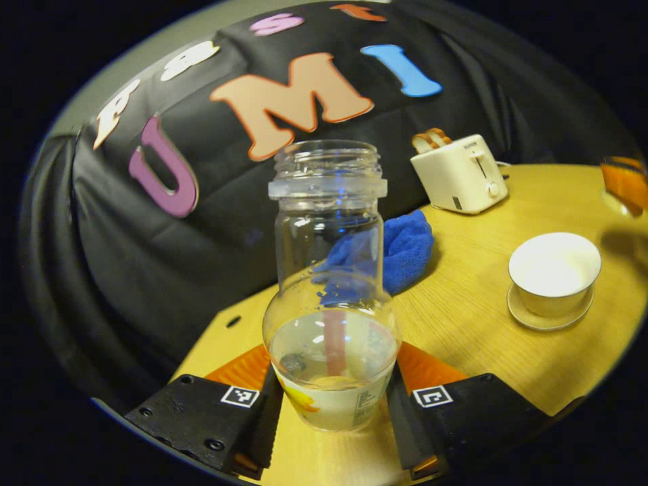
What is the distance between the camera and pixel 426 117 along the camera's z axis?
48.0 cm

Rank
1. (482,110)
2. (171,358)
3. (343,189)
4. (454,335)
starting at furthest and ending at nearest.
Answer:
(171,358)
(482,110)
(454,335)
(343,189)

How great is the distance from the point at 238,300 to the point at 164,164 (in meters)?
0.507

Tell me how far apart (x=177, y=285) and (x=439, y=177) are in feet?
2.537

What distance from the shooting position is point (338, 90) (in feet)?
1.417

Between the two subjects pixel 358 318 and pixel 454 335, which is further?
pixel 454 335

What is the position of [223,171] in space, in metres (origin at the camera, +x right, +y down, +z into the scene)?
(-0.254, -0.205, 0.473)

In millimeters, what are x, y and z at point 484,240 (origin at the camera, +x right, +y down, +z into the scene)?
(246, -6, 265)

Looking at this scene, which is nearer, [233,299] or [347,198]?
[347,198]

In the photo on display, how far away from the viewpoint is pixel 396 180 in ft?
1.727

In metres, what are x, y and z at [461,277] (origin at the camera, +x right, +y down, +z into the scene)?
(0.171, 0.048, 0.227)

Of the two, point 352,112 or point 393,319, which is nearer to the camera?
point 393,319

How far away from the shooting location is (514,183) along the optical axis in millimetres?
378

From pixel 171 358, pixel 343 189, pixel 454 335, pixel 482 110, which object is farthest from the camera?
pixel 171 358

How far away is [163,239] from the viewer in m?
0.506

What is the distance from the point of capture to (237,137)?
450 millimetres

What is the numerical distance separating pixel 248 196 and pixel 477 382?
1.810ft

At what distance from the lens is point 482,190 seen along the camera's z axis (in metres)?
0.320

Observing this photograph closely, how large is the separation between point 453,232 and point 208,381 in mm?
413

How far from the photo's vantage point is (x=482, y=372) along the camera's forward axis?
99 millimetres

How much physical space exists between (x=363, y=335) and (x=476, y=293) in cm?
18.9

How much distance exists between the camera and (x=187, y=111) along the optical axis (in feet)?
1.328

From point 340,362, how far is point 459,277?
0.745ft
